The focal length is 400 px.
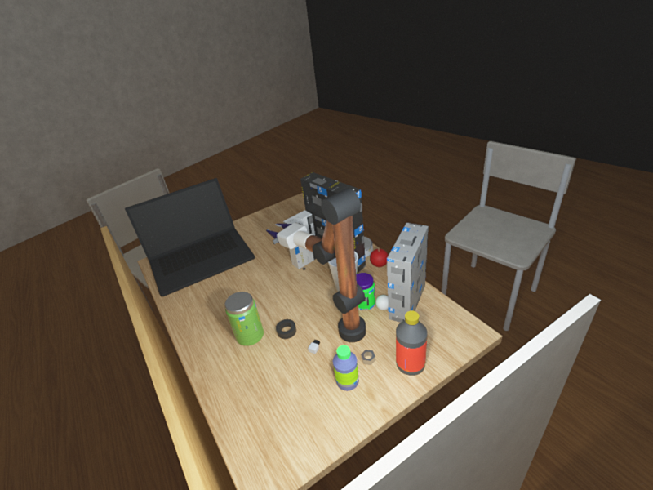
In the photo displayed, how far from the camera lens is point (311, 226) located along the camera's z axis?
124.8 centimetres

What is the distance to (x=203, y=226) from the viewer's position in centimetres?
146.1

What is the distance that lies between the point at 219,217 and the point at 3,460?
1.64 m

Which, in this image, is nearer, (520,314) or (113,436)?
(113,436)

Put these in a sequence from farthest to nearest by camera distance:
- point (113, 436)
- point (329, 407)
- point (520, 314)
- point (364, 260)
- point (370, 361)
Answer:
point (520, 314)
point (113, 436)
point (364, 260)
point (370, 361)
point (329, 407)

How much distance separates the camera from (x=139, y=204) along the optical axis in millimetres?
1353

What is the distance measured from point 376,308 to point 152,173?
1.73 m

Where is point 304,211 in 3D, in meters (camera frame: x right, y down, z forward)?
(-0.068, -0.104, 1.241)

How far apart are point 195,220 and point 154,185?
3.413 ft

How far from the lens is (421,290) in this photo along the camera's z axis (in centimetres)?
112.5

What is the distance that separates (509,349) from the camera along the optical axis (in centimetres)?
205.6

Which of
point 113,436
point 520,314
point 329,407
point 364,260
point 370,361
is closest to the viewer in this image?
point 329,407

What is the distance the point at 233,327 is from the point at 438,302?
1.849 ft

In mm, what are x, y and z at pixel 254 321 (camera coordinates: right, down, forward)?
(-186, 197, 1020)

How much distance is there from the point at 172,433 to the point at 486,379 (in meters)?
0.55

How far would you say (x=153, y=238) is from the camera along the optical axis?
1394mm

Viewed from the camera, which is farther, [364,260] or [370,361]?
[364,260]

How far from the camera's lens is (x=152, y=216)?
137.7 cm

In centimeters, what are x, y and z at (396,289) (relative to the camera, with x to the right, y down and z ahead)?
(17.6, 11.2, 100.0)

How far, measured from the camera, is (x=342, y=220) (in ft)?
2.67

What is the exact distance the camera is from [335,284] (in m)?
1.18

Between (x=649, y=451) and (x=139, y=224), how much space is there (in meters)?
2.16
